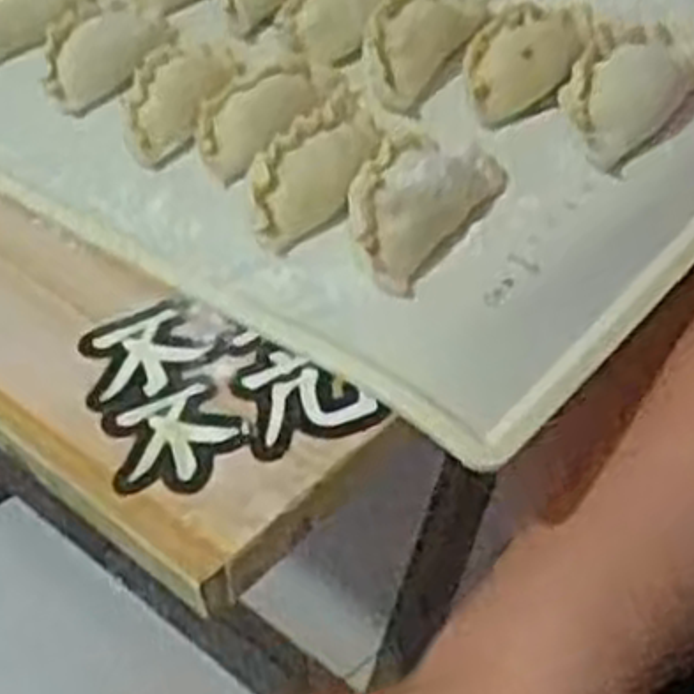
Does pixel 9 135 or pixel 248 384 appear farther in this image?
pixel 9 135

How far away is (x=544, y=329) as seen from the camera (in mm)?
385

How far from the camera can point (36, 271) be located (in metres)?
0.425

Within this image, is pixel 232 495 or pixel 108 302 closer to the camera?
pixel 232 495

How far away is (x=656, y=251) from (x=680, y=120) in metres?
0.052

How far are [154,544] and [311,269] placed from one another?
10.4 cm

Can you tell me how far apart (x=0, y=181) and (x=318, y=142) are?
0.374 ft

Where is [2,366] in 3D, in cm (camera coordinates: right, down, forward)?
(-9.9, 0.6, 39.3)

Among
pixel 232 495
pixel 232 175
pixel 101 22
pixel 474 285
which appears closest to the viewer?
pixel 232 495

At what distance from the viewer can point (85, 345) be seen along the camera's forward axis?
399 millimetres

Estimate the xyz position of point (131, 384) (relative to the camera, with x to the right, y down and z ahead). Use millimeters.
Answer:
(-61, 10, 388)

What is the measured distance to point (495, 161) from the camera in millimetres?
421

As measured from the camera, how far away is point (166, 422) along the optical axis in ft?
1.223

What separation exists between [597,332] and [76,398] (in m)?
0.147

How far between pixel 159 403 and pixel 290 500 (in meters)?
0.053

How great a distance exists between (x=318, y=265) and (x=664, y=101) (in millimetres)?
122

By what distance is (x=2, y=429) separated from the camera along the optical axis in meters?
0.383

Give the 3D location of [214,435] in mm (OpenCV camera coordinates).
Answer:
(-35, 24, 368)

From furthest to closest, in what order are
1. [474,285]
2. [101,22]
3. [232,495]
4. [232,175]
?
[101,22]
[232,175]
[474,285]
[232,495]

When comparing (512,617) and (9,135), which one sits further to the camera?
(9,135)

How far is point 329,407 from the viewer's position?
369mm

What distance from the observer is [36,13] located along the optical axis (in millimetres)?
513

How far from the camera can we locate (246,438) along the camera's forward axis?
365mm
